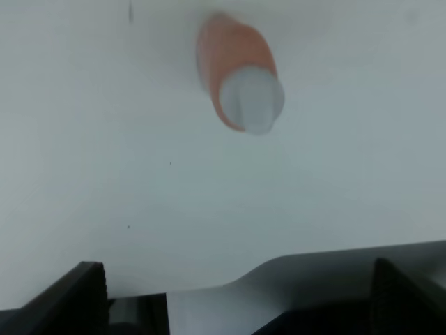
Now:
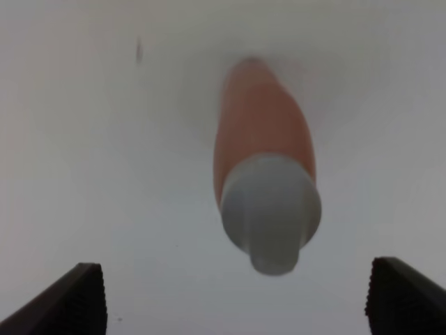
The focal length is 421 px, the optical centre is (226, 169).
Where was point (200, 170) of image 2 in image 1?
[198, 103]
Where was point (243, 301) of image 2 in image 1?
[235, 207]
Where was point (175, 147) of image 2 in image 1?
[178, 85]
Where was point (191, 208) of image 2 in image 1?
[192, 134]
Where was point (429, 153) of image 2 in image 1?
[369, 79]
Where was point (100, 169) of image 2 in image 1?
[119, 106]
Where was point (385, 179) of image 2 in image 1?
[337, 101]
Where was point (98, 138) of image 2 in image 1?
[117, 81]
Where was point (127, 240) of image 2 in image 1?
[143, 163]
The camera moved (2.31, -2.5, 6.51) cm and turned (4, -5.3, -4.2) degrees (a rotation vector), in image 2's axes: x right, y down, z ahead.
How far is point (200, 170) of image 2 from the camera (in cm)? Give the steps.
Same point in image 1: (198, 103)
Lens distortion: small
With the camera's turn undone = (198, 103) rotated by (-4, 5.3, 4.2) degrees = (241, 132)
Disparity in x = 241 - 200 = 41 px
Pixels from centre = 241 - 226 = 15 px
Depth = (focal length * move right - pixels from centre * move ahead) / disparity = (421 * 2.31 - 15 * 6.51) / 41 = (972.51 - 97.65) / 41 = 874.86 / 41 = 21.3 cm
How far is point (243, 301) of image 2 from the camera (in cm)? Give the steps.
Same point in image 1: (235, 207)
Lens distortion: small
With the camera's turn undone = (235, 207) rotated by (-4, 5.3, 4.2) degrees = (270, 239)
Disparity in y = 239 - 301 = -62 px
Pixels from centre = 239 - 169 = 70 px
Depth = (focal length * move down - pixels from centre * move ahead) / disparity = (421 * (-2.5) - 70 * 6.51) / (-62) = (-1052.5 - 455.7) / (-62) = -1508.2 / (-62) = 24.3 cm
